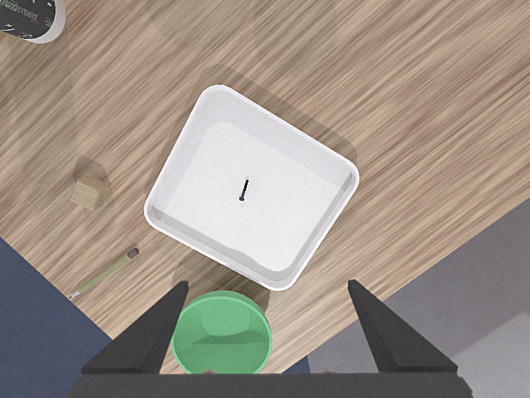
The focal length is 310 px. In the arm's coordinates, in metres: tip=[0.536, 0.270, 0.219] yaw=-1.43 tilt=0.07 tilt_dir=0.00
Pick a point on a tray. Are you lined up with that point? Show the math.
Tray: pixel (274, 195)
Where the gripper would land: (265, 201)
Error right in the picture: about 0.009 m
Error up in the picture: about 0.007 m
Picture right, in the arm's axes = (cos(yaw), sin(yaw)) = (cos(-1.43), sin(-1.43)) = (0.140, -0.990)
Picture up, in the arm's axes = (-sin(yaw), cos(yaw)) = (0.990, 0.140)
Move = error right * picture right + error up * picture up = 0.009 * (0.140, -0.990) + 0.007 * (0.990, 0.140) = (0.008, -0.008) m
New position = tip + move = (0.536, 0.270) + (0.008, -0.008) = (0.544, 0.262) m
Distance to move = sqrt(0.008^2 + (-0.008)^2) = 0.011 m
Lined up (within 0.02 m)? 0.011 < 0.02, so yes
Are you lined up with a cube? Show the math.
Cube: pixel (89, 193)
Where the gripper would land: (265, 201)
Error right in the picture: about -0.171 m
Error up in the picture: about 0.014 m
Picture right, in the arm's axes = (cos(yaw), sin(yaw)) = (cos(-1.43), sin(-1.43)) = (0.140, -0.990)
Picture up, in the arm's axes = (-sin(yaw), cos(yaw)) = (0.990, 0.140)
Move = error right * picture right + error up * picture up = -0.171 * (0.140, -0.990) + 0.014 * (0.990, 0.140) = (-0.010, 0.171) m
New position = tip + move = (0.536, 0.270) + (-0.010, 0.171) = (0.526, 0.441) m
Distance to move = sqrt((-0.010)^2 + 0.171^2) = 0.171 m
Lined up (within 0.02 m)? 0.171 >= 0.02, so no
